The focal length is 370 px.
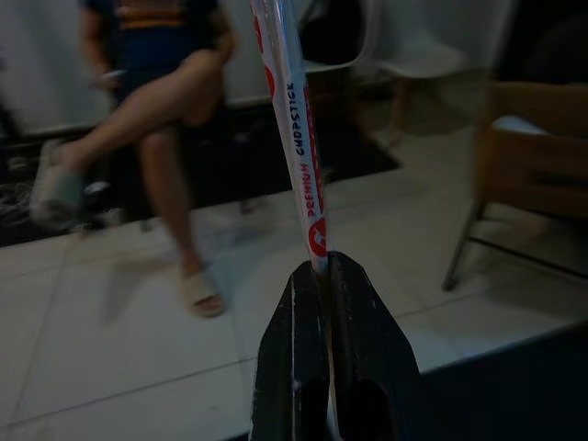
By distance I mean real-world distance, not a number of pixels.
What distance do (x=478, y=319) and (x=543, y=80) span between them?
63.5 centimetres

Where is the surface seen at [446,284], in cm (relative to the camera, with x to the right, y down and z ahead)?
(43.3, 20.2, 106.7)

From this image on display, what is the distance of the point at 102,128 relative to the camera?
93.4 centimetres

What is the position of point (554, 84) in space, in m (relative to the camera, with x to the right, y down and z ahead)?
(0.651, -0.326, 0.936)

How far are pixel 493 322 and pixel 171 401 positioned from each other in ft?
2.743

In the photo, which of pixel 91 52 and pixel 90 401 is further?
pixel 91 52

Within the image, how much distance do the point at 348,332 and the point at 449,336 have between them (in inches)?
39.17

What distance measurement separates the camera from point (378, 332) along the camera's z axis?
7.3 centimetres

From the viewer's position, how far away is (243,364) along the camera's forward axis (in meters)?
0.950

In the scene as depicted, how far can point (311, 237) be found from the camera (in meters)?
0.092

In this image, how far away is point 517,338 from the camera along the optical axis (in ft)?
3.039

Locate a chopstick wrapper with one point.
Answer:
[292, 129]

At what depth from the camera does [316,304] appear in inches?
3.19

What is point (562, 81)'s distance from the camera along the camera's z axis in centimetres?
92.8

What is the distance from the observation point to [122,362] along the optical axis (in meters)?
0.971

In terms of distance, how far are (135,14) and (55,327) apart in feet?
3.174

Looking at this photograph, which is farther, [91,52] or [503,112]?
[91,52]
